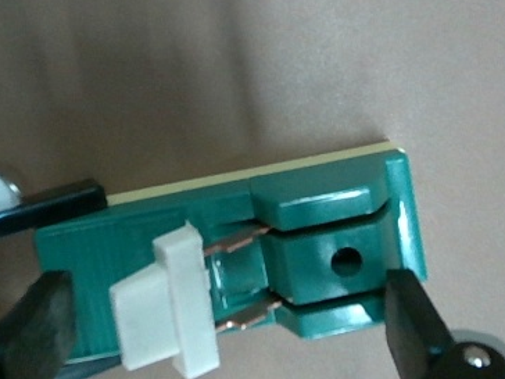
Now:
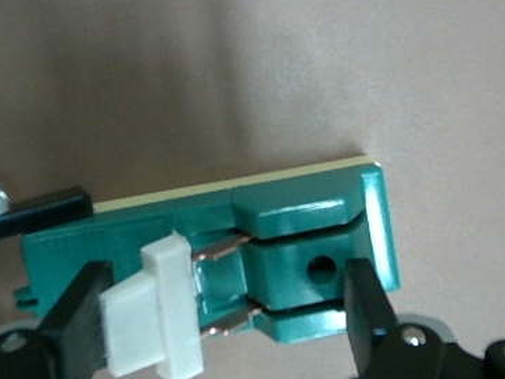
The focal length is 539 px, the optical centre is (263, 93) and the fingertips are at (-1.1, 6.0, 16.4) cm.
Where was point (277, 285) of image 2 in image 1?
[300, 277]
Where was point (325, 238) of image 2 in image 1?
[349, 229]
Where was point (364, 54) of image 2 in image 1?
[385, 36]
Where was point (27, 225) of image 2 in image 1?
[39, 219]
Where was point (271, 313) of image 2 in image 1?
[293, 306]
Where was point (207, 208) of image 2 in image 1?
[224, 199]
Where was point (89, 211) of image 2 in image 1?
[103, 204]
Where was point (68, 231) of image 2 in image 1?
[82, 224]
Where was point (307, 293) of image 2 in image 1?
[331, 286]
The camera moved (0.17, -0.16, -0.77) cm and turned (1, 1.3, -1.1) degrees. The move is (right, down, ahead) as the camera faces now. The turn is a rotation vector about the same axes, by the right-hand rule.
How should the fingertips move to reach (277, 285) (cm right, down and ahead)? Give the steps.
Match in image 1: (300, 277)
Lens distortion: small
With the camera's turn undone = (300, 277) rotated by (-1, -1.3, 1.1) degrees = (284, 288)
Parallax in x = 284 - 277 = 7 px, too small to triangulate
Estimated depth ≈ 15.7 cm
Right of the camera = (x - centre x) × depth / focal length = (277 - 263) × 15.7 / 539 = 0.4 cm
Down from the camera = (y - centre y) × depth / focal length = (285 - 93) × 15.7 / 539 = 5.6 cm
Offset = (right, down, depth) - fingertips = (0.4, 5.6, 15.7) - (-1.1, 6.0, 16.4) = (1.5, -0.4, -0.7) cm
If I closed now, would that point be between the fingertips? yes
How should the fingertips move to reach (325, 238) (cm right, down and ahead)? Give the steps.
Match in image 1: (349, 229)
Lens distortion: small
With the camera's turn undone = (349, 229) rotated by (-1, -1.3, 1.1) degrees = (334, 240)
Parallax in x = 334 - 325 = 9 px, too small to triangulate
Estimated depth ≈ 15.8 cm
Right of the camera = (x - centre x) × depth / focal length = (325 - 263) × 15.8 / 539 = 1.8 cm
Down from the camera = (y - centre y) × depth / focal length = (238 - 93) × 15.8 / 539 = 4.3 cm
Offset = (right, down, depth) - fingertips = (1.8, 4.3, 15.8) - (-1.1, 6.0, 16.4) = (2.9, -1.7, -0.6) cm
If I closed now, would that point be between the fingertips? maybe
